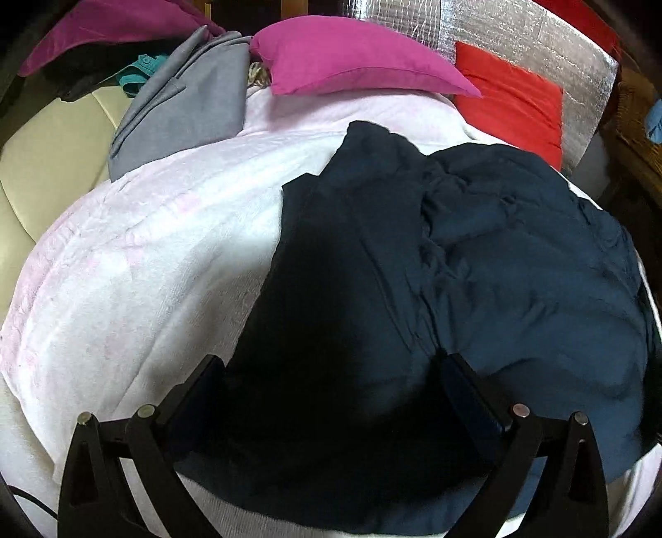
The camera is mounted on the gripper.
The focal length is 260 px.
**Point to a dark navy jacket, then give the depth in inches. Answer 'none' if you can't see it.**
(476, 265), 5 in

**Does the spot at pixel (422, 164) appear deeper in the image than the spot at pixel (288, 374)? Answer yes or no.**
yes

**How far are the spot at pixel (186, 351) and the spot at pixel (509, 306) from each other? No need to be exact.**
around 7 in

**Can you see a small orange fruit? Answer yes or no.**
no

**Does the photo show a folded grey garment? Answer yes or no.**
yes

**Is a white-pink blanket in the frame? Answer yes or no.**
yes

